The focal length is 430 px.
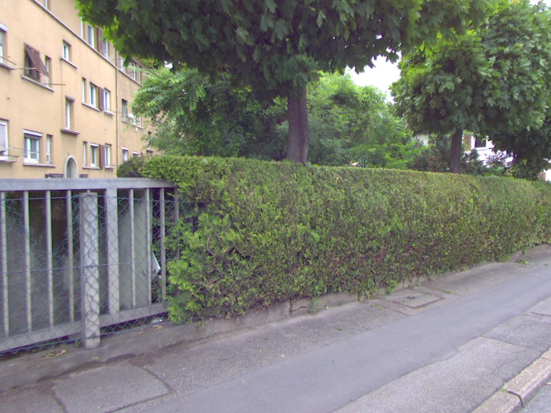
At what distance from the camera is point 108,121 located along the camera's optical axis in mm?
23831

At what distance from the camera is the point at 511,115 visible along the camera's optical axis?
721 cm

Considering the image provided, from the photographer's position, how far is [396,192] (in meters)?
5.55

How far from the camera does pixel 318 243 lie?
4.55 meters

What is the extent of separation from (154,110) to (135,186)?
9.17 m

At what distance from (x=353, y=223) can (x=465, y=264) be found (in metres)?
3.44

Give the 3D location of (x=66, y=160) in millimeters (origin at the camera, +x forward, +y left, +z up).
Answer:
(18064, 8925, 1891)

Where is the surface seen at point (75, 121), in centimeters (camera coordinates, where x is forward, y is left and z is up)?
(1905, 903, 371)

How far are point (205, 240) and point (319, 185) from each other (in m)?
1.57

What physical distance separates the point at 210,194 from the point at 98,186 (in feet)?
2.96

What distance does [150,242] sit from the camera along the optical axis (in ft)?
12.0

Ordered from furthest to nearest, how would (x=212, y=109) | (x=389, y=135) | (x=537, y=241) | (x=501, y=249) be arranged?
(x=389, y=135) → (x=212, y=109) → (x=537, y=241) → (x=501, y=249)

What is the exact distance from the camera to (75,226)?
10.6ft

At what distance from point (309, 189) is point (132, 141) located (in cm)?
2605

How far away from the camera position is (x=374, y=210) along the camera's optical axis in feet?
17.2

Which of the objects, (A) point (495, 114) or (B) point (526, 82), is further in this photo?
(A) point (495, 114)

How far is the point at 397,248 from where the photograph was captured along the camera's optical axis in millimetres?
5686

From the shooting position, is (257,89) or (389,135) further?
(389,135)

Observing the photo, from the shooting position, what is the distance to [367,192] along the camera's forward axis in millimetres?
5209

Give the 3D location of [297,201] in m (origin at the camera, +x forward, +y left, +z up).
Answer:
(4.36, -0.23, 0.05)

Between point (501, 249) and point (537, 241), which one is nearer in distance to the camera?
point (501, 249)

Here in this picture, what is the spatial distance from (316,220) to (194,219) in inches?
53.7

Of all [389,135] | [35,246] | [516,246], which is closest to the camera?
[35,246]
